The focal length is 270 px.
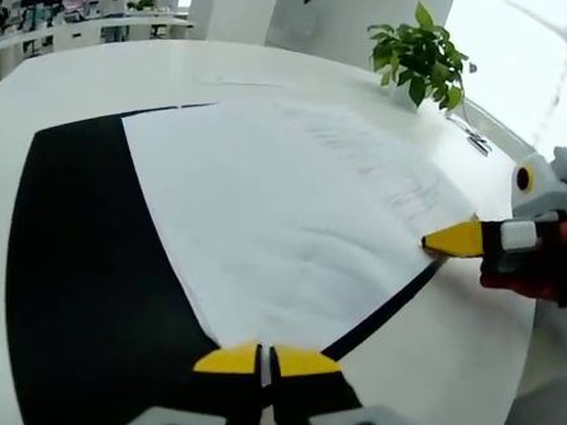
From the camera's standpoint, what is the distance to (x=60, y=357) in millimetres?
81

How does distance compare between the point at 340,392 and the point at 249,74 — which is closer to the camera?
the point at 340,392

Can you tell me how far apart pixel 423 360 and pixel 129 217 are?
21.7cm

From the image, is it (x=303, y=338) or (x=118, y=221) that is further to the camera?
(x=118, y=221)

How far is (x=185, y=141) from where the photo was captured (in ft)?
0.796

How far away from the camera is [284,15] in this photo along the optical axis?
9.321 ft

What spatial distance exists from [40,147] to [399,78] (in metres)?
0.913

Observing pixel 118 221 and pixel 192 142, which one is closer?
pixel 118 221

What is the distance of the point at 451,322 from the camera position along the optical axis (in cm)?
16.8

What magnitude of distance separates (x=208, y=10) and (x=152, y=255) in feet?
9.419

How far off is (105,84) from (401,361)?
50.7 cm

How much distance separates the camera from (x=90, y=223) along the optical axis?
14.5 cm

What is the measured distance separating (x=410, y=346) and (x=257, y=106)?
1.060 feet

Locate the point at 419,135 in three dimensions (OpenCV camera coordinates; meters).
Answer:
(0.310, -0.174, 0.540)

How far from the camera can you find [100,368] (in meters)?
0.088

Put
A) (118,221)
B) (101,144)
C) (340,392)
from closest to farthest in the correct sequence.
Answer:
(340,392)
(118,221)
(101,144)

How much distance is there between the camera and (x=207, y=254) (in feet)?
0.506

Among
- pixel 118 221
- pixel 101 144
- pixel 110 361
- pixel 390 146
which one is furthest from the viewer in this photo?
pixel 390 146

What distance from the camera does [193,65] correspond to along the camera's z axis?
1.630 feet

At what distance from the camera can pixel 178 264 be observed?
0.144 metres

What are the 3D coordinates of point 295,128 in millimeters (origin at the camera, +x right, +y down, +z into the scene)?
(16, -102, 315)

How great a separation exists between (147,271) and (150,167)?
0.335ft

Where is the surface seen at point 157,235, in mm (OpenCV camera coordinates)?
(-79, 14, 156)
